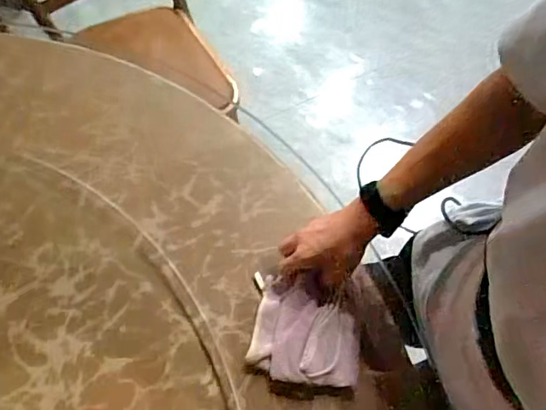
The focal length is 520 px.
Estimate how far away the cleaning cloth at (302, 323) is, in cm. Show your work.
Edges: (303, 274), (303, 384)
True size ≈ 14.1 cm
Size in the image = 384 - 274 = 110 px
Distance from the camera = focal length × true size / size in the image = 520 × 14.1 / 110 = 66.7 cm
